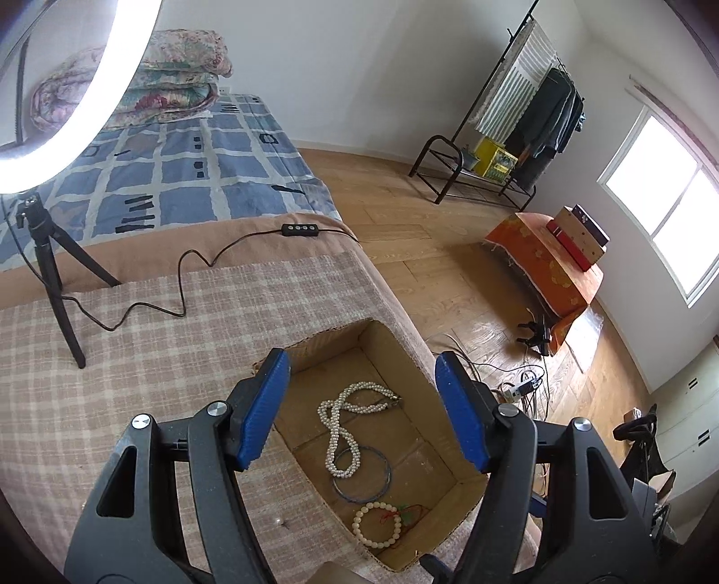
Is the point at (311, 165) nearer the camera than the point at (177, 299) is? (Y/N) N
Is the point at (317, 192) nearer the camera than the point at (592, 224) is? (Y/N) Y
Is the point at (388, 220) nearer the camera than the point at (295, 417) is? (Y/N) N
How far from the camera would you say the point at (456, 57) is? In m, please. 1.3 m
